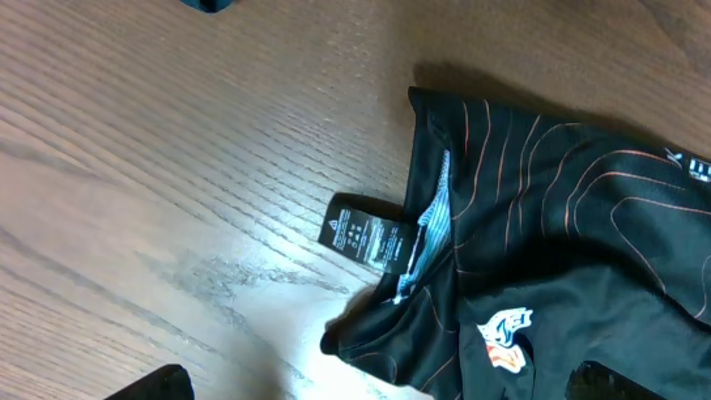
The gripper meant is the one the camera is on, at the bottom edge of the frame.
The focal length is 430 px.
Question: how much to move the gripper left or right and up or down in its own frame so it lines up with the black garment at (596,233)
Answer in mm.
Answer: To line the gripper up with the black garment at (596,233) in its own frame, it should move 109 millimetres to the right and 20 millimetres down.

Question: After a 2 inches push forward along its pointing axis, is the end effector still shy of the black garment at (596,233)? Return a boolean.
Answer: True

